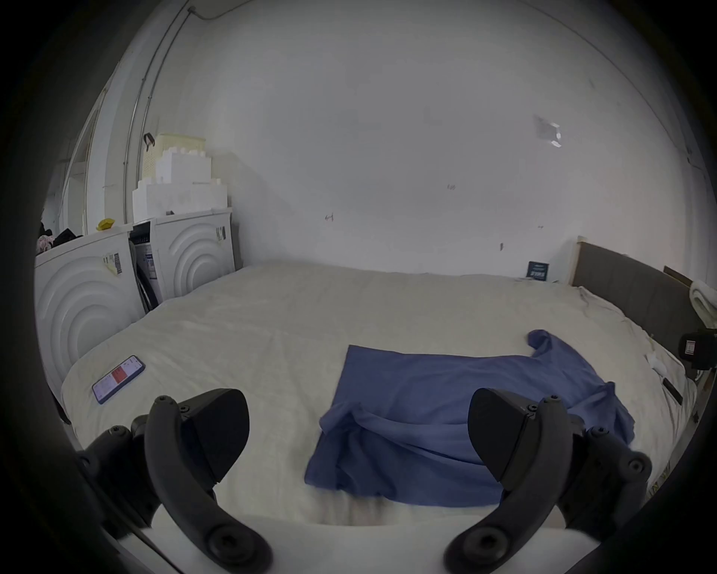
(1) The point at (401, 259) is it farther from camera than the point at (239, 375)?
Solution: Yes
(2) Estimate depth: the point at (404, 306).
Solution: 26.3 in
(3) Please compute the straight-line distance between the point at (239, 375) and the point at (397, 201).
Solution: 39.9 in
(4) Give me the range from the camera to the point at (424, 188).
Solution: 38.7 in
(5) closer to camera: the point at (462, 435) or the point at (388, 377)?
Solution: The point at (462, 435)
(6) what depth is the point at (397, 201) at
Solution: 40.5 in
